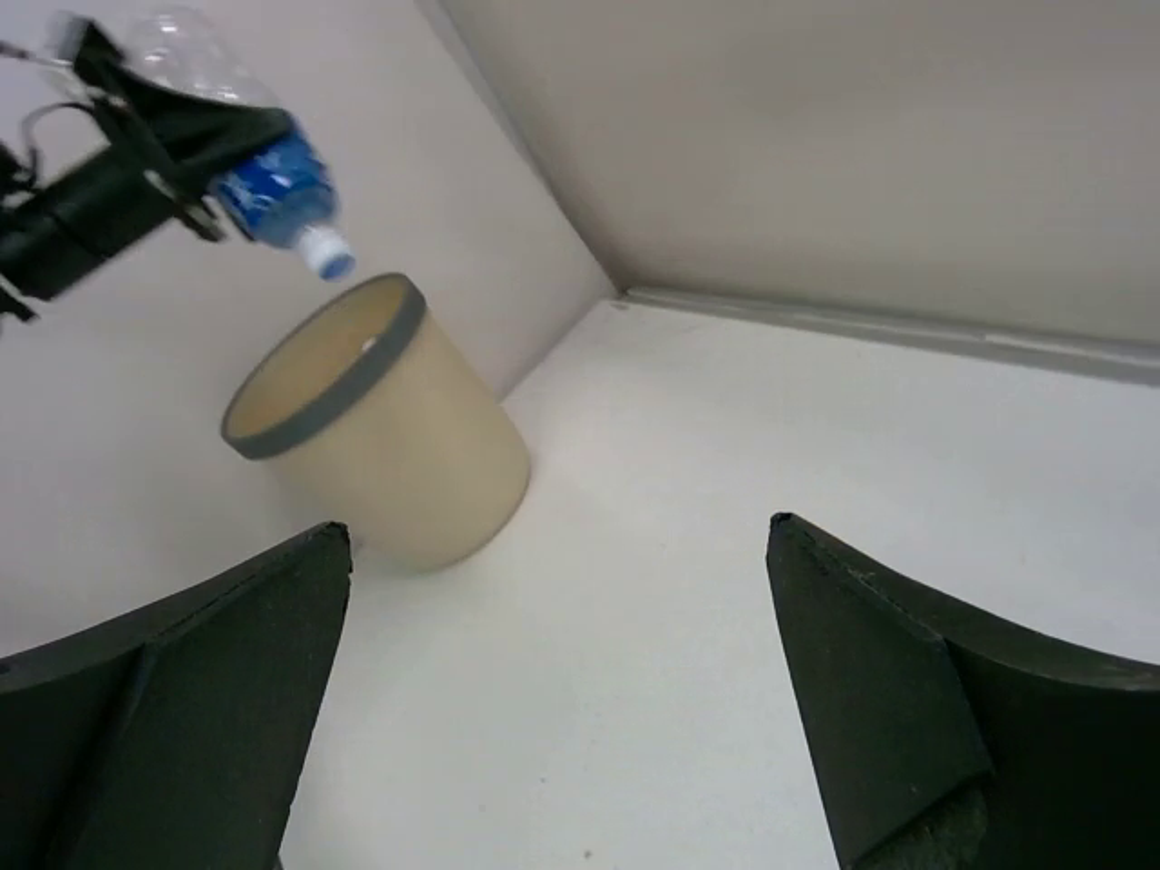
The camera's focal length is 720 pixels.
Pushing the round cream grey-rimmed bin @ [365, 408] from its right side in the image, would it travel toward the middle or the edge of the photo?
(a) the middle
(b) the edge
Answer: b
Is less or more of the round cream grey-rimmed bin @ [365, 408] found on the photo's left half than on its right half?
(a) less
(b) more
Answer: b
